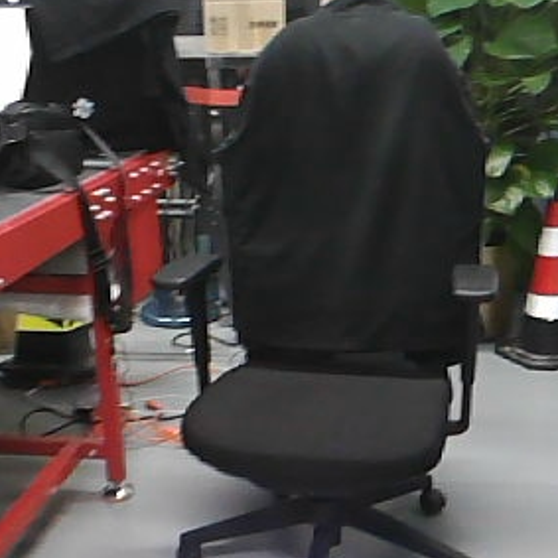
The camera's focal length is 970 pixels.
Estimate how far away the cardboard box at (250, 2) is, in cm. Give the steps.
Real size ≈ 26.6 cm
Edge pixels: (204, 2), (284, 2)
Apparent size = 284 - 204 = 80 px
Depth = focal length × real size / apparent size = 970 × 26.6 / 80 = 322.5 cm
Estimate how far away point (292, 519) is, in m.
1.997
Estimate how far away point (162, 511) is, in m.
2.279
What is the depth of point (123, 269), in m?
2.206
